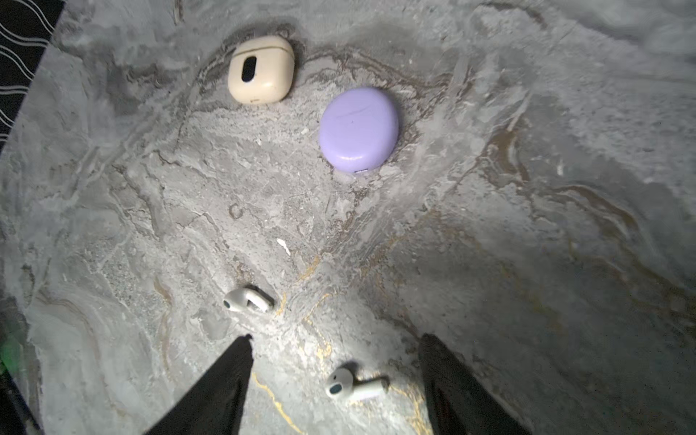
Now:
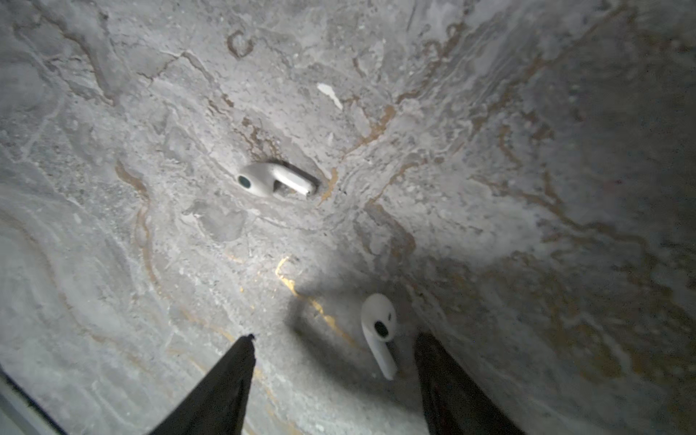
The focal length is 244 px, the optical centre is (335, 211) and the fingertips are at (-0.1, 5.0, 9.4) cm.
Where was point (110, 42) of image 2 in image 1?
[163, 202]
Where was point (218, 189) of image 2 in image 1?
[215, 301]
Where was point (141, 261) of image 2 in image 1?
[160, 351]
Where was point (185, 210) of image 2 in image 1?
[193, 315]
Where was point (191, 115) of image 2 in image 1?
[204, 251]
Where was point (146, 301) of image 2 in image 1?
[159, 383]
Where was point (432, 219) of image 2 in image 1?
[341, 332]
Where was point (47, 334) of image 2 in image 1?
[84, 407]
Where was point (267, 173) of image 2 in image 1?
[242, 296]
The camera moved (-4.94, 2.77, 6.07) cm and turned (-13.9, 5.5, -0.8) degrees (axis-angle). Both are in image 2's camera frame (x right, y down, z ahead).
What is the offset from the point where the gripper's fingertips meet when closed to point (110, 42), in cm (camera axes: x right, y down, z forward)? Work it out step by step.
In image 1: (163, 202)
Lens distortion: small, but non-square pixels can throw off triangulation
Depth: about 13.5 cm
Right of the camera: about -12.5 cm
Down from the camera: about -8.8 cm
From the fingertips = (right, down, depth) - fingertips = (-12.5, -8.8, 13.5) - (-0.1, 5.0, 9.4) = (-12.4, -13.8, 4.1) cm
If I closed now, would that point be between the fingertips? no
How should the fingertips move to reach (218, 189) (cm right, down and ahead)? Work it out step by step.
In image 1: (215, 301)
Lens distortion: small, but non-square pixels can throw off triangulation
Depth: about 12.0 cm
Right of the camera = (x - centre x) * depth / focal length = (218 - 335) * 12.0 / 244 = -5.8 cm
Down from the camera = (y - centre y) * depth / focal length = (189 - 211) * 12.0 / 244 = -1.1 cm
From the fingertips = (right, down, depth) - fingertips = (-5.8, -1.1, 12.0) - (-0.1, 5.0, 9.4) = (-5.7, -6.1, 2.6) cm
If I closed now, would that point be between the fingertips? no
